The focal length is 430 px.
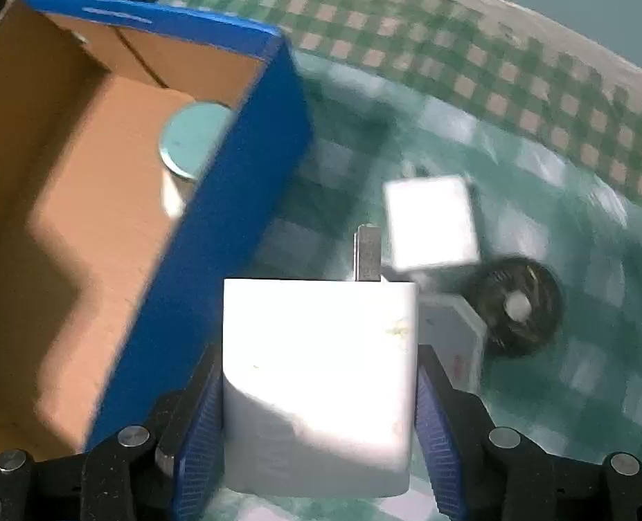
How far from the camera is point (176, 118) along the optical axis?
9.37 inches

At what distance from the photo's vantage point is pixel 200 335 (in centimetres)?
22.6

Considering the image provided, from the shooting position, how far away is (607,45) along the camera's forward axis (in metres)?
0.527

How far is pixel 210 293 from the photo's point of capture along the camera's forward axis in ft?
0.711

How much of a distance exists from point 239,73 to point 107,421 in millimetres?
184

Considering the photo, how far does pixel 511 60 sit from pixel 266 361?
0.692 m

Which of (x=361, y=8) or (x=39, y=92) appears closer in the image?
(x=39, y=92)

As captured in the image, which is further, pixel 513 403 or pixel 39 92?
pixel 39 92

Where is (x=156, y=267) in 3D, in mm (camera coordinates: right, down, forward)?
(-61, 3, 151)

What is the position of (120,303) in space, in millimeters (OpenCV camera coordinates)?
(-137, 30, 268)

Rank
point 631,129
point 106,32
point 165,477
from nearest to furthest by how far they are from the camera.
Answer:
point 165,477 < point 106,32 < point 631,129

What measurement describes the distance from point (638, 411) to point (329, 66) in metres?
0.321

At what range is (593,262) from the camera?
0.236 metres

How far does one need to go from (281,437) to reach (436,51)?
662 mm

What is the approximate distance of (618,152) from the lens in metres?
0.569

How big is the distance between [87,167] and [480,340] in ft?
0.963

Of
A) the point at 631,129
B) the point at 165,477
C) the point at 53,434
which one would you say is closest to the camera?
the point at 165,477

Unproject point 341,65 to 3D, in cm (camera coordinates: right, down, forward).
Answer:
(1.5, -13.5, 27.5)

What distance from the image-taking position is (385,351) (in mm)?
101

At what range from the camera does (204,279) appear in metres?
0.202

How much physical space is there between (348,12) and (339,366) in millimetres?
728

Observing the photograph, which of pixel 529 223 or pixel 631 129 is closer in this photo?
pixel 529 223

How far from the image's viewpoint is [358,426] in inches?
3.97
